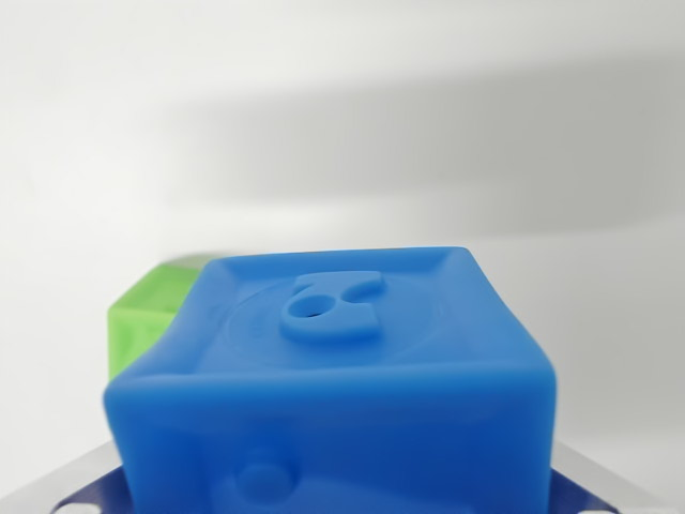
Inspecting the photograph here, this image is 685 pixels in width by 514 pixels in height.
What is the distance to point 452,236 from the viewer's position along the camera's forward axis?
250 millimetres

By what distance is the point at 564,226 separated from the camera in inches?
9.81

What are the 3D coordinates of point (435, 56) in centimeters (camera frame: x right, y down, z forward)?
(3.6, -8.6, 23.0)

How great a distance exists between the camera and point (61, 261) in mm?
254

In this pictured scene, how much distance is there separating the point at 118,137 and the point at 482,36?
162mm

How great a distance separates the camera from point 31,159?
0.241 meters

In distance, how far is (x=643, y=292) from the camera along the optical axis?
0.258 metres

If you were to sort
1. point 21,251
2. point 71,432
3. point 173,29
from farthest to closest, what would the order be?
point 71,432
point 21,251
point 173,29

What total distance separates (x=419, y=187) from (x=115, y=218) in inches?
5.47

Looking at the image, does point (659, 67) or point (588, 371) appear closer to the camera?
point (659, 67)

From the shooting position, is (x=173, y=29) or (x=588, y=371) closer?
(x=173, y=29)

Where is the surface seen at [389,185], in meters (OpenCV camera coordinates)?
(0.017, -0.033, 0.244)

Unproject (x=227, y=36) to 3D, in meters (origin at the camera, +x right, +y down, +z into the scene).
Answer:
(-0.051, -0.093, 0.228)

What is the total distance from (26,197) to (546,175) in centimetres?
23.4

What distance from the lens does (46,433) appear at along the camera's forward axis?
281 mm

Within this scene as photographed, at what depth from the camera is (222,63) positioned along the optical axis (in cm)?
23.0

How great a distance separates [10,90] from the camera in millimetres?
233

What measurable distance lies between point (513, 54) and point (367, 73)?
6.2cm

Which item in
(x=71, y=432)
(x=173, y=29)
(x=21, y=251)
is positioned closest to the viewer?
(x=173, y=29)

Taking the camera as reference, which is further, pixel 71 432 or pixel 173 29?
pixel 71 432

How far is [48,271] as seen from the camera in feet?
0.840

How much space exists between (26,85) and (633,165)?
0.266 m

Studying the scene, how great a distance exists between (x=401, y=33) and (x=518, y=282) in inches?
4.85
